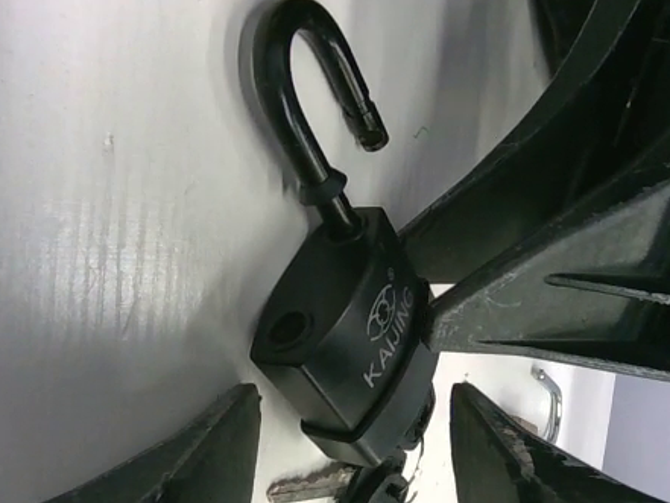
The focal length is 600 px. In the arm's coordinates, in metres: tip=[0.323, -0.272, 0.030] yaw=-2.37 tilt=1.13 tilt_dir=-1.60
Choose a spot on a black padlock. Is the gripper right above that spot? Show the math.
Black padlock: pixel (339, 344)
Going straight down, the gripper lands at: (350, 396)
Error right in the picture ≈ -0.007 m
Error up in the picture ≈ 0.015 m
Picture right, in the arm's axes = (cos(yaw), sin(yaw)) = (cos(-2.37), sin(-2.37)) = (-0.717, -0.697)
Picture up, in the arm's axes = (-sin(yaw), cos(yaw)) = (0.697, -0.717)
Move = error right × picture right + error up × picture up = -0.007 × (-0.717, -0.697) + 0.015 × (0.697, -0.717) = (0.015, -0.006) m
Goal = tip + move = (0.323, -0.272) + (0.015, -0.006) = (0.338, -0.278) m
Length of the move = √(0.015² + (-0.006)²) = 0.016 m
Lined up (within 0.02 m)? 0.016 < 0.02, so yes
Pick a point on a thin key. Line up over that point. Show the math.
Thin key: pixel (325, 484)
Going straight down, the gripper lands at: (350, 396)
Error right in the picture ≈ 0.019 m (as if seen from straight overhead; perspective puts the point's pixel left of the landing spot)
Error up in the picture ≈ -0.038 m
Picture right, in the arm's axes = (cos(yaw), sin(yaw)) = (cos(-2.37), sin(-2.37)) = (-0.717, -0.697)
Picture up, in the arm's axes = (-sin(yaw), cos(yaw)) = (0.697, -0.717)
Move = error right × picture right + error up × picture up = 0.019 × (-0.717, -0.697) + (-0.038) × (0.697, -0.717) = (-0.040, 0.014) m
Goal = tip + move = (0.323, -0.272) + (-0.040, 0.014) = (0.283, -0.258) m
Length of the move = √((-0.040)² + 0.014²) = 0.042 m
Lined up before moving (within 0.02 m)? 0.042 ≥ 0.02, so no
